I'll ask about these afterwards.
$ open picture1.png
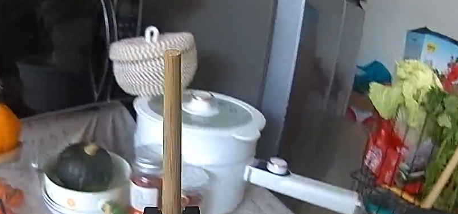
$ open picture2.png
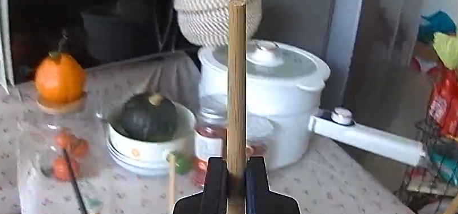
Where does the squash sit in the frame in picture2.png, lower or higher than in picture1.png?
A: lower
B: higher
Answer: B
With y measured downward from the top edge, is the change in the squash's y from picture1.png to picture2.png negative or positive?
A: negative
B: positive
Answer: A
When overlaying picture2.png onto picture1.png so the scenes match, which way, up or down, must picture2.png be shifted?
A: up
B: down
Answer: B
